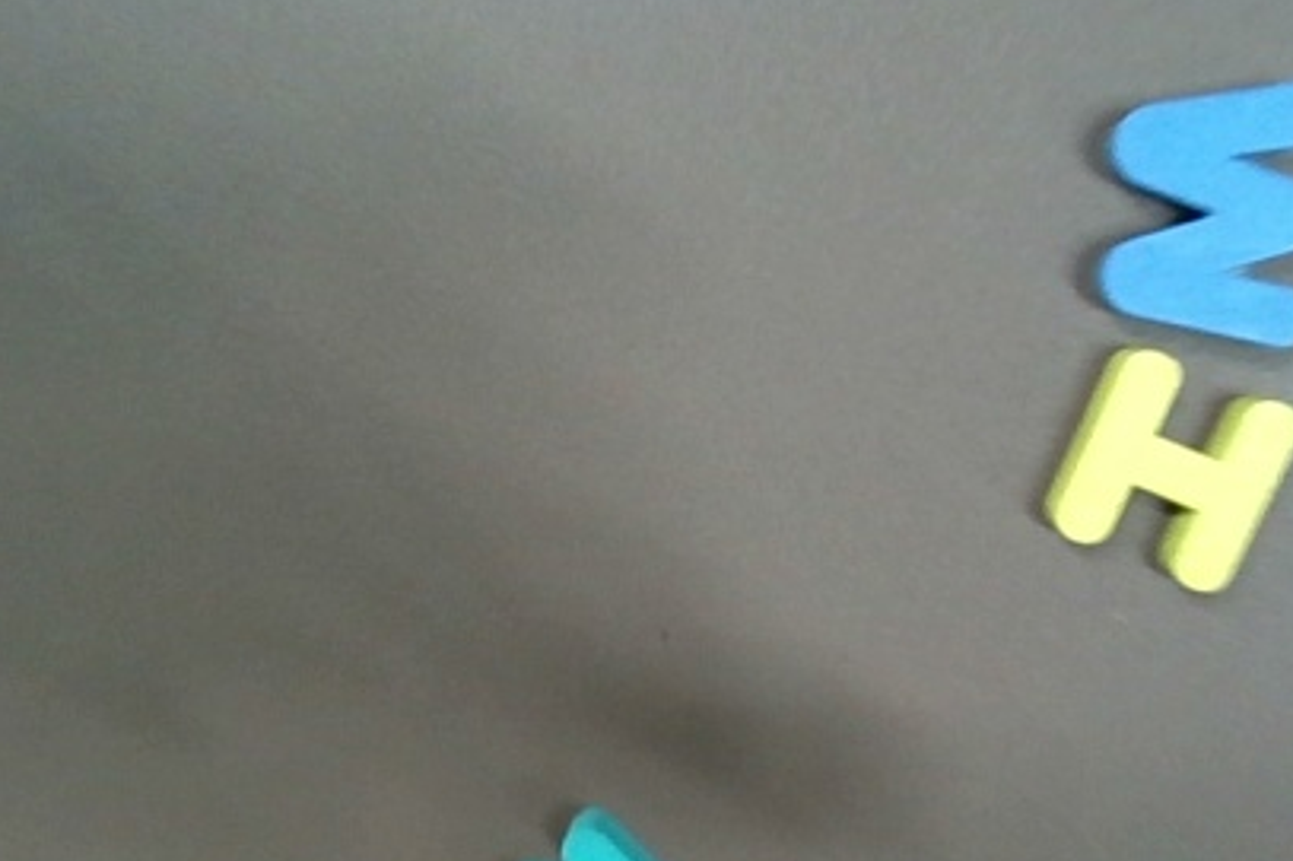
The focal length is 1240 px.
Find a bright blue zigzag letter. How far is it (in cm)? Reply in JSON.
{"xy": [1180, 150], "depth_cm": 18.3}
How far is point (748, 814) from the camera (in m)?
0.215
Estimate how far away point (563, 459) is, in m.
0.205
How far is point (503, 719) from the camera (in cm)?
21.5
